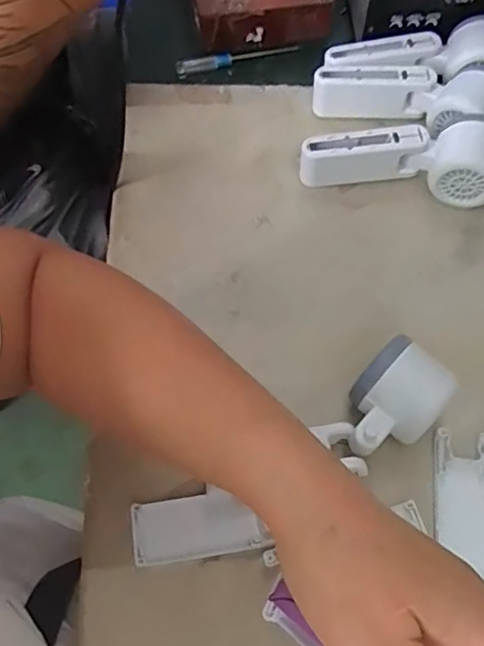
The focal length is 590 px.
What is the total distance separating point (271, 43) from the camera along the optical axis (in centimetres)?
58.6

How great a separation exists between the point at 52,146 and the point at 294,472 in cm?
59.0

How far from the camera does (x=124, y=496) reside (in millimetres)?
394

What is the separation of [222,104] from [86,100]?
0.828 feet

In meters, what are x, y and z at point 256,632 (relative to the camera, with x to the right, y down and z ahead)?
(0.009, 0.190, 0.357)

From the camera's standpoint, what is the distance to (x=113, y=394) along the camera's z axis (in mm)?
257

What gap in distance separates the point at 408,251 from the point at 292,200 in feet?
0.348

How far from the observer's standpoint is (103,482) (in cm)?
39.5

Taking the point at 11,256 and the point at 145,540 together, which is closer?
the point at 11,256

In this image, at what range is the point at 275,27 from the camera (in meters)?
0.571

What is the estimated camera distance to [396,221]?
1.612 feet

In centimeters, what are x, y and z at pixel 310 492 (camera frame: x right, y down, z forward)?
(2.6, 6.3, 21.8)

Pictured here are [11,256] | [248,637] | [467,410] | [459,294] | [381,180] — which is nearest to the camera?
[11,256]

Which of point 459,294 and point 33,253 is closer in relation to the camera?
point 33,253

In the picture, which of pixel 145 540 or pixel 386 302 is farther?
pixel 386 302

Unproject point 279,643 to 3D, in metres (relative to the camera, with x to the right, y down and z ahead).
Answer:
(0.023, 0.195, 0.353)

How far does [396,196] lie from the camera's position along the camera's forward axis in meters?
0.505

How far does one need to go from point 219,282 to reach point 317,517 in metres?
0.280

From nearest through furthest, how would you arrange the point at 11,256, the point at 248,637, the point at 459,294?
the point at 11,256, the point at 248,637, the point at 459,294

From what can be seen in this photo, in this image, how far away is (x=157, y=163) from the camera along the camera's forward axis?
0.514m

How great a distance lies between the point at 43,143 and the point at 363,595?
63.9 cm

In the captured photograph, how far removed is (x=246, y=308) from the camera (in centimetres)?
46.2

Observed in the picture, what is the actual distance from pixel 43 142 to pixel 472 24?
1.527 ft
